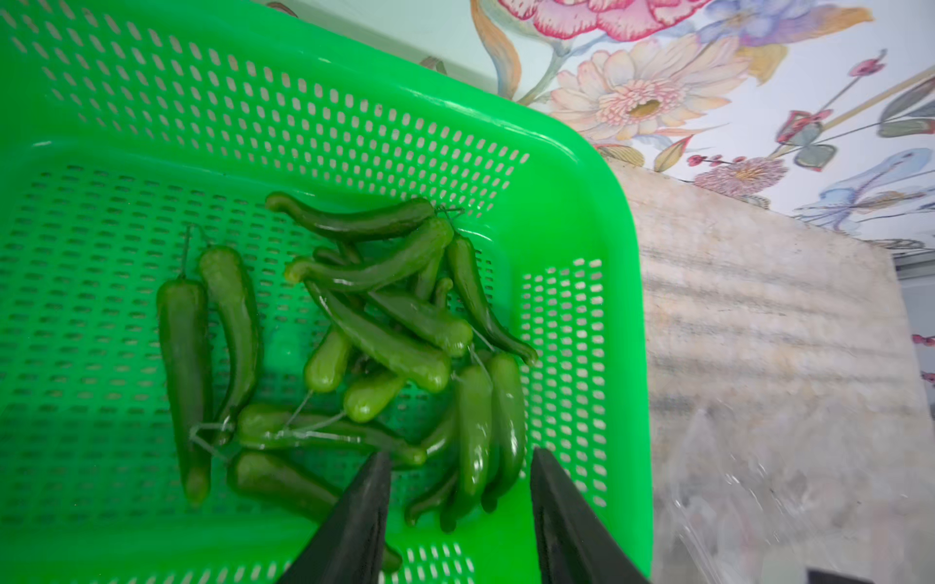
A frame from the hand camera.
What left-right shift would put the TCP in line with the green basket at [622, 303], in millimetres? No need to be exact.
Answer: right 88
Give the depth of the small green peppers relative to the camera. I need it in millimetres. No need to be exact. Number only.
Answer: 176
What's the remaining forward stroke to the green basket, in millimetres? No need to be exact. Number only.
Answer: 95
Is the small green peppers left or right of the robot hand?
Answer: left
